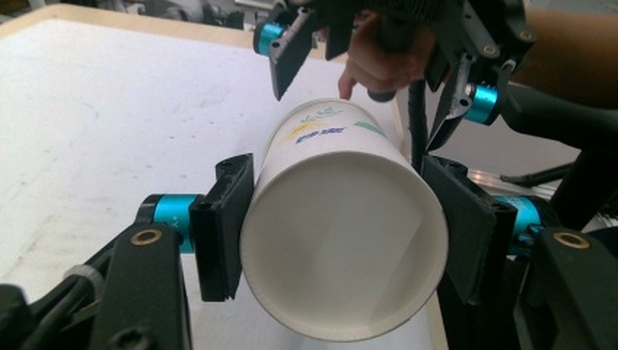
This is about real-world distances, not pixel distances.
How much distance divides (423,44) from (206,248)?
0.201 metres

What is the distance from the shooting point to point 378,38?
215 millimetres

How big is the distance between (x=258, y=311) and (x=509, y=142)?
4.494 ft

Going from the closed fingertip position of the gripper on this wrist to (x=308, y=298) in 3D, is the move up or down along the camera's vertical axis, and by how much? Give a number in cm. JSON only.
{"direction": "down", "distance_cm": 2.5}

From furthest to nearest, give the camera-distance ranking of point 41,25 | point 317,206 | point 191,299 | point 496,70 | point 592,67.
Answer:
point 41,25, point 592,67, point 191,299, point 496,70, point 317,206

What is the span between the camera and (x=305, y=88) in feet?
1.314

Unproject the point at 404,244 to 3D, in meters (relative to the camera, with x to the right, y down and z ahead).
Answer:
(0.023, 0.017, 0.078)

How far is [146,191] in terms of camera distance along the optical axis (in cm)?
24.9

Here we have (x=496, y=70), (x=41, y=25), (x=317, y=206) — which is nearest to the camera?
(x=317, y=206)

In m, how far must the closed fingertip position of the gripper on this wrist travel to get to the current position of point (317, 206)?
0.040

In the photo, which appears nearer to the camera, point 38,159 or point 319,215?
point 319,215

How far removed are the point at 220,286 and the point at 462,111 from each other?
11.1cm

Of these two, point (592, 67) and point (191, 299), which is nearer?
point (191, 299)

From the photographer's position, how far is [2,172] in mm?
245

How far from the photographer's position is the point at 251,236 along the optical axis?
0.079 meters

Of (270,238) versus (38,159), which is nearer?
(270,238)

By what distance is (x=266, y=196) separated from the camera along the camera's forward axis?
0.075 meters

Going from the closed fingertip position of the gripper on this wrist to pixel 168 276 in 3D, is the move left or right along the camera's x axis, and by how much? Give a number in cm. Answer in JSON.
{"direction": "left", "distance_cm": 3.5}

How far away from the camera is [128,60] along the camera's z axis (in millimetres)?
397

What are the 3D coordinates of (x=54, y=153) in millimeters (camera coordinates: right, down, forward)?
(-216, -18, 266)

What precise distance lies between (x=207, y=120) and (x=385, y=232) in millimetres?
287

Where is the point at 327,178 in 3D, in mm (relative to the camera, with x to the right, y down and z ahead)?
(4, 1, 72)

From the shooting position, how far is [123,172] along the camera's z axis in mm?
260

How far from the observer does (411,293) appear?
0.084 meters

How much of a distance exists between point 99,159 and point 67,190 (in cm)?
3.7

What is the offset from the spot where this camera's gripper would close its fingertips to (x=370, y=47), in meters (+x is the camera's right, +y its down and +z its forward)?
(0.032, -0.094, 0.101)

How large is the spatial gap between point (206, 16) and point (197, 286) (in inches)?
74.60
